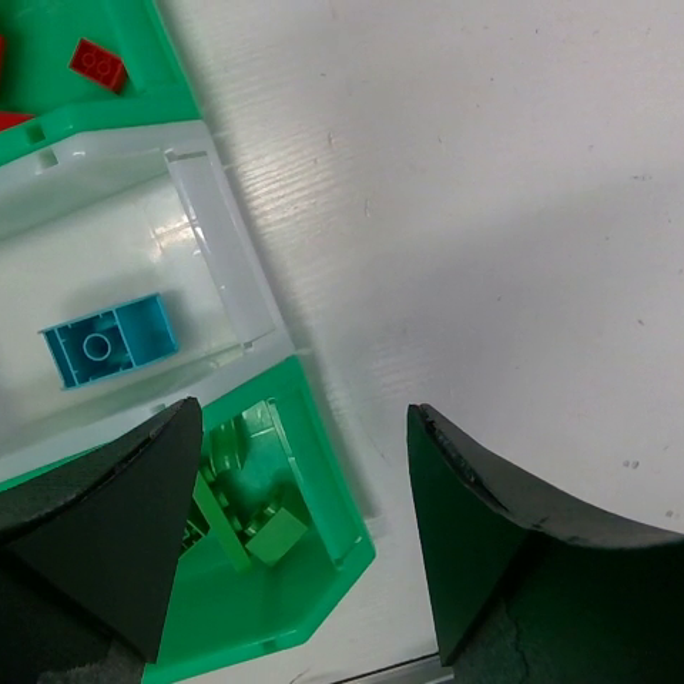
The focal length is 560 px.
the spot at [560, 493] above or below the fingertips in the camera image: Below.
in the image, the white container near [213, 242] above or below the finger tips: Above.
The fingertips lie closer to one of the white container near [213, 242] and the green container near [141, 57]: the white container.
